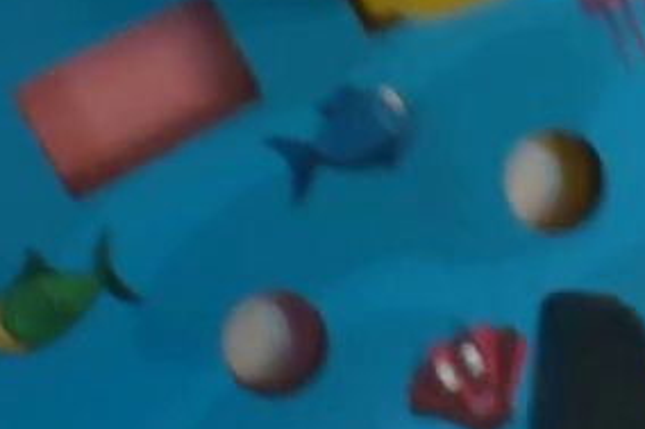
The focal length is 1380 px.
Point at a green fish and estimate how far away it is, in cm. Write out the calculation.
Location: (44, 298)
Edge pixels: (28, 252), (65, 329)
Apparent span = √((65 - 28)² + (329 - 252)²) = 85 px
Actual span ≈ 1.1 cm
Distance from the camera = focal length · actual span / apparent span = 1380 · 1.1 / 85 = 17.9 cm
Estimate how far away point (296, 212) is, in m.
0.17
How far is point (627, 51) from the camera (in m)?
0.18
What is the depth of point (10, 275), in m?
0.17
